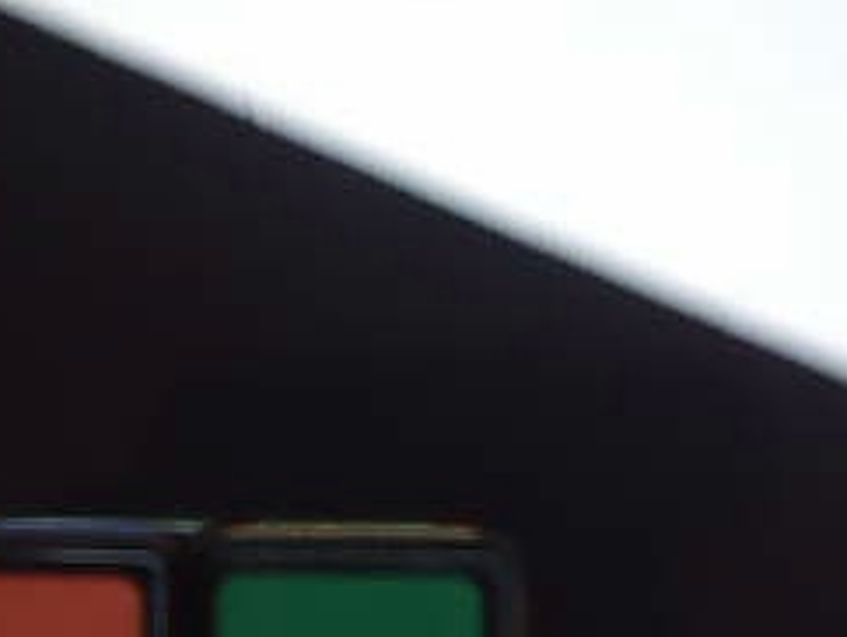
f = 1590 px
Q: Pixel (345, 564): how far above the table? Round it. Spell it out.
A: fourteen centimetres
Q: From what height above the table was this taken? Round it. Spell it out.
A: twenty-three centimetres
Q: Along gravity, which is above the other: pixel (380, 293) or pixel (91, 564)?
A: pixel (91, 564)
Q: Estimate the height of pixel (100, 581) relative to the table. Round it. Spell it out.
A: fourteen centimetres
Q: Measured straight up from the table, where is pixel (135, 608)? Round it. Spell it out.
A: fourteen centimetres
